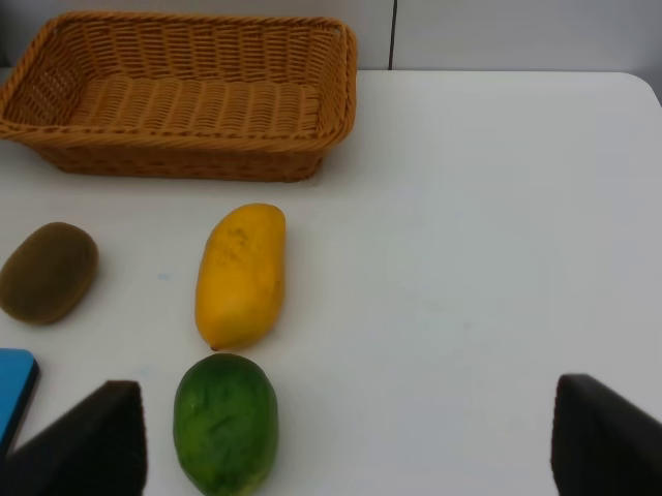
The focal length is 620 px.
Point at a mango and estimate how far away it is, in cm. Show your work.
Location: (240, 273)
Edges: (199, 276), (285, 277)
Apparent size = sqrt((285 - 199)^2 + (277 - 276)^2) = 86 px
Actual size: about 5.8 cm
Depth = focal length * actual size / apparent size = 620 * 5.8 / 86 = 41.8 cm
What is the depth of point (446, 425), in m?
0.391
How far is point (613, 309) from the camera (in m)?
0.447
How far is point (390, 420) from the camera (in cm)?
39.4
